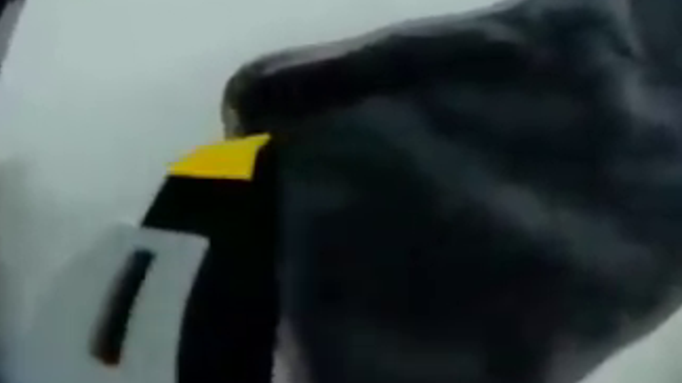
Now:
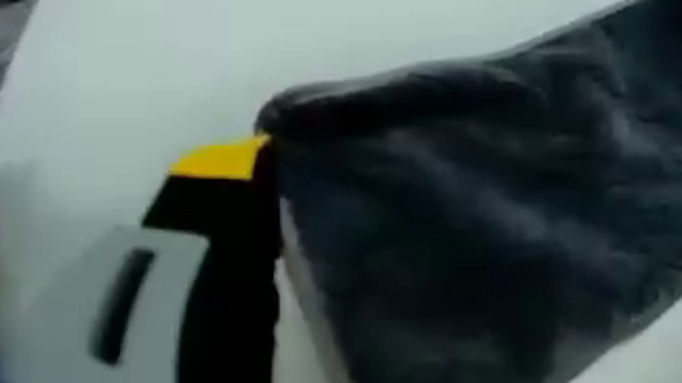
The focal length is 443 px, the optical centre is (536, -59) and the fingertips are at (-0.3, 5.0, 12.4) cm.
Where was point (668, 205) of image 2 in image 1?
out of view
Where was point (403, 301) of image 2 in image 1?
[385, 301]
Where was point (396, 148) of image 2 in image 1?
[378, 122]
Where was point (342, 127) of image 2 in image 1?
[317, 99]
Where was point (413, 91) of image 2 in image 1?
[395, 54]
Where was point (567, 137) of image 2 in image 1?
[569, 105]
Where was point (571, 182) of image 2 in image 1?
[574, 158]
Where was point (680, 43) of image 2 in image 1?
out of view
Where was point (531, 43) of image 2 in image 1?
out of view
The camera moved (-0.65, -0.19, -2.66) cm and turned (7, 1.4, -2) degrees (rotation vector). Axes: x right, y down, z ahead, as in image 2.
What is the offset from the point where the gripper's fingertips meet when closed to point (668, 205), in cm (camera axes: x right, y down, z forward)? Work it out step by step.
Match in image 1: out of view, so can't triangulate
Depth by eye ~ 16.5 cm
Right of the camera ~ 5.8 cm
Down from the camera ~ 11.7 cm
From the fingertips = (right, down, depth) - fingertips = (5.8, 11.7, 16.5) - (-0.3, 5.0, 12.4) = (6.1, 6.7, 4.1) cm
Would the fingertips close on that exact spot? no
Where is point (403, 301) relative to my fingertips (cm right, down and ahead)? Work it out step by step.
Match in image 1: (385, 301)
Lens distortion: noticeable, but triangulation still works here
Corrected for the turn = (385, 301) rotated by (-7, -1.4, 2) degrees = (339, 399)
Disparity in y = 399 - 301 = 98 px
Pixels from centre = 399 - (-59) = 458 px
Depth = (focal length * move down - pixels from centre * move ahead) / disparity = (443 * (-0.19) - 458 * (-2.66)) / 98 = (-84.17 - (-1218.28)) / 98 = 1134.11 / 98 = 11.6 cm
Right of the camera ~ -4.9 cm
Down from the camera ~ 13.2 cm
From the fingertips = (right, down, depth) - fingertips = (-4.9, 13.2, 11.6) - (-0.3, 5.0, 12.4) = (-4.6, 8.2, -0.8) cm
Would the fingertips close on that exact spot? no
